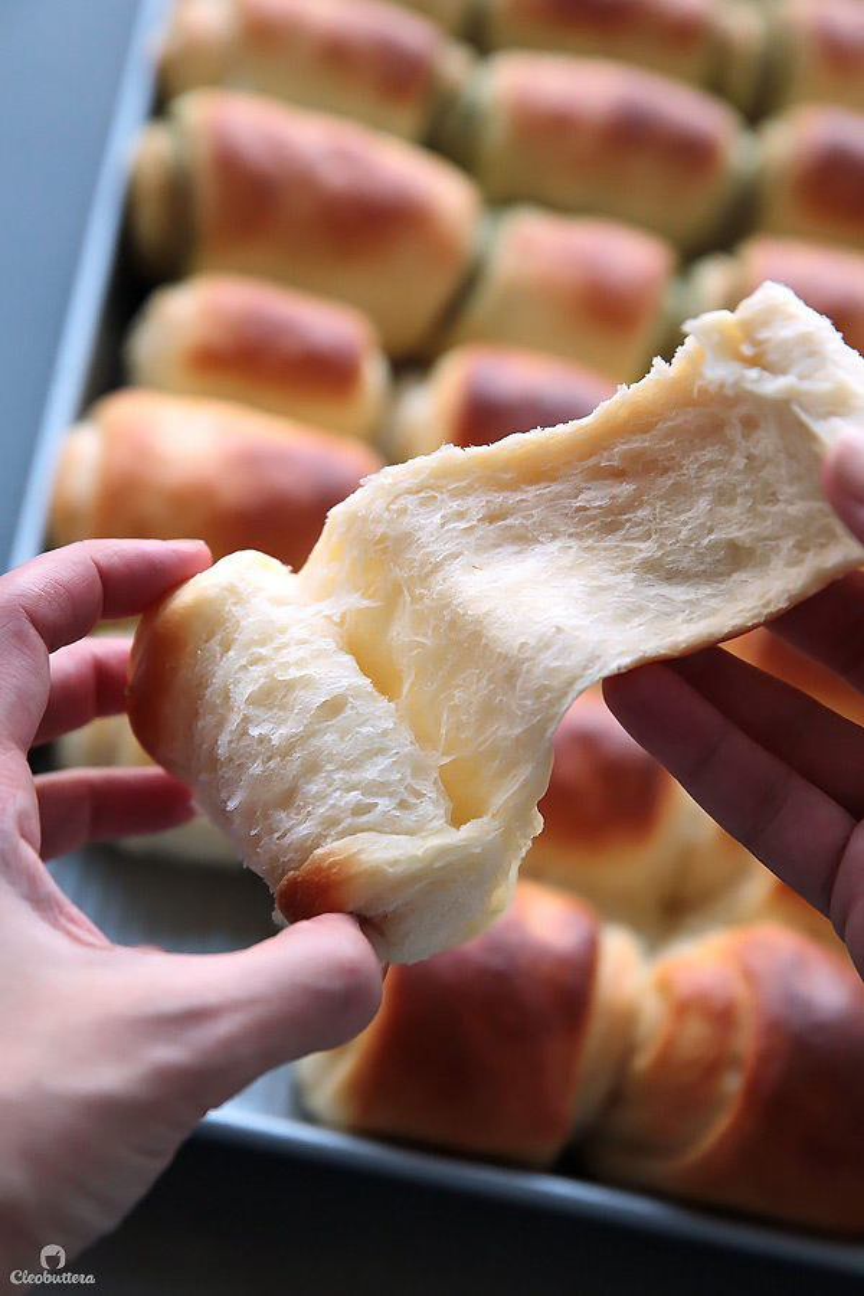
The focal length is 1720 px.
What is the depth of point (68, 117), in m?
0.501
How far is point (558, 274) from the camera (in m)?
0.450
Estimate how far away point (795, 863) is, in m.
0.295
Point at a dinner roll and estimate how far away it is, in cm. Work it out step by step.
Position in the image: (303, 208)
Edges: (136, 156), (473, 257)
Size in the image = √((473 - 136)² + (257 - 156)²) = 352 px
True size ≈ 9.0 cm
Distance from the camera = focal length · true size / size in the image = 1720 · 9.0 / 352 = 44.0 cm
